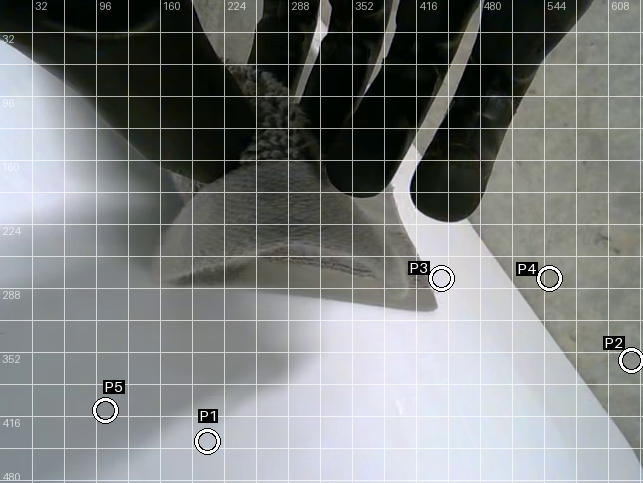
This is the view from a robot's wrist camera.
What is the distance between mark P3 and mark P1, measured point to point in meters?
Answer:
The straight-line distance between mark P3 and mark P1 is 0.277 m.
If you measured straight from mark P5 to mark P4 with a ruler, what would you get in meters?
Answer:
The distance separating mark P5 and mark P4 is roughly 0.528 m.
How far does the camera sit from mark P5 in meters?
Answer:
The distance between the lens and mark P5 is 0.143 m.
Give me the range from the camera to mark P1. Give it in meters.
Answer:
The camera is separated from mark P1 by 0.162 m.
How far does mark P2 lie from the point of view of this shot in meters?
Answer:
Mark P2 is at a depth of 0.531 m.
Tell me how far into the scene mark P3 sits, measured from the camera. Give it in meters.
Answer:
The camera is separated from mark P3 by 0.397 m.
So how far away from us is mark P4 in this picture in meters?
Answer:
The distance from the camera to mark P4 is 0.553 m.
